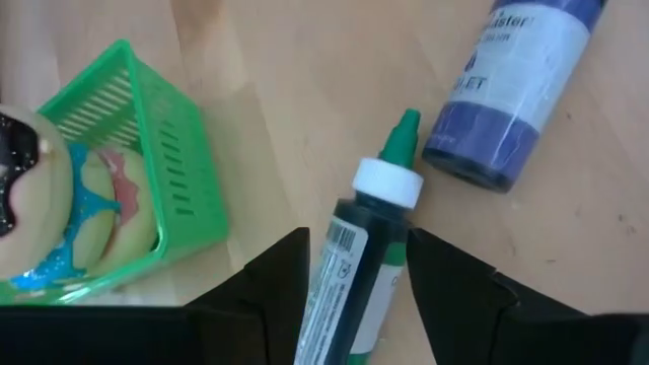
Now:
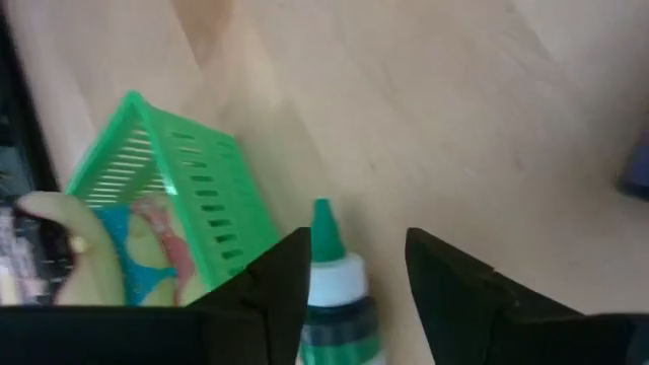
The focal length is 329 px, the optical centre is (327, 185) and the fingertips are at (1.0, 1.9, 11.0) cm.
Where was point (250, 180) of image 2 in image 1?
[206, 147]
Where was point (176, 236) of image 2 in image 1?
[127, 179]
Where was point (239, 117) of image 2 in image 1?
[206, 92]
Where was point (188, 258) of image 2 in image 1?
[135, 199]
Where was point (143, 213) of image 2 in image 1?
[100, 153]
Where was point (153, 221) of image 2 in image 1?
[108, 162]
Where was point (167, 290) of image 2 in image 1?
[108, 221]
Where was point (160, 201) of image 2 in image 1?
[118, 149]
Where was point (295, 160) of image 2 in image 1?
[247, 134]
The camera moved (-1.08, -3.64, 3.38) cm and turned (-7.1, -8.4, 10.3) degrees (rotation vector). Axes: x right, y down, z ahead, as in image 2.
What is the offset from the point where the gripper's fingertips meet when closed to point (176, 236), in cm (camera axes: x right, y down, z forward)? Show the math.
Match in image 1: (127, 179)
Lens distortion: small
With the camera's turn undone = (127, 179) rotated by (7.1, 8.4, -10.3) degrees = (186, 169)
Disparity in y = 169 - 236 = -67 px
Pixels from centre = 169 - 185 = -16 px
Depth = (focal length * move down - pixels from centre * move ahead) / disparity = (329 * (-3.64) - (-16) * 3.38) / (-67) = (-1197.56 - (-54.08)) / (-67) = -1143.48 / (-67) = 17.1 cm
Right of the camera = (x - centre x) * depth / focal length = (176 - 327) * 17.1 / 329 = -7.8 cm
Down from the camera = (y - centre y) * depth / focal length = (236 - 185) * 17.1 / 329 = 2.7 cm
From the fingertips = (right, down, depth) - fingertips = (-7.8, 2.7, 17.1) - (1.0, 1.9, 11.0) = (-8.8, 0.8, 6.1) cm
Is that point where the fingertips would close? no
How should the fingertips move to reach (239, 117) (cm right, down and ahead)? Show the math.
Match in image 1: (206, 92)
Lens distortion: small
With the camera's turn undone = (206, 92) rotated by (7.1, 8.4, -10.3) degrees = (237, 71)
Disparity in y = 71 - 117 = -46 px
Pixels from centre = 71 - 185 = -114 px
Depth = (focal length * move down - pixels from centre * move ahead) / disparity = (329 * (-3.64) - (-114) * 3.38) / (-46) = (-1197.56 - (-385.32)) / (-46) = -812.24 / (-46) = 17.7 cm
Right of the camera = (x - centre x) * depth / focal length = (239 - 327) * 17.7 / 329 = -4.7 cm
Down from the camera = (y - centre y) * depth / focal length = (117 - 185) * 17.7 / 329 = -3.7 cm
From the fingertips = (right, down, depth) - fingertips = (-4.7, -3.7, 17.7) - (1.0, 1.9, 11.0) = (-5.7, -5.6, 6.7) cm
Is that point where the fingertips would close? no
